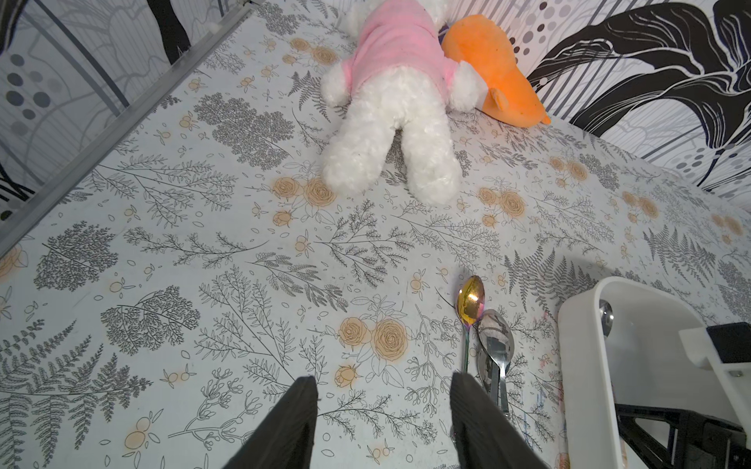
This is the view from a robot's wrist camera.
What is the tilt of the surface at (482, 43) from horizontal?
~30 degrees
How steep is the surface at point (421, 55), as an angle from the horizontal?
~12 degrees
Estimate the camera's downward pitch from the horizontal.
~63 degrees
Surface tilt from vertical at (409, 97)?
~31 degrees
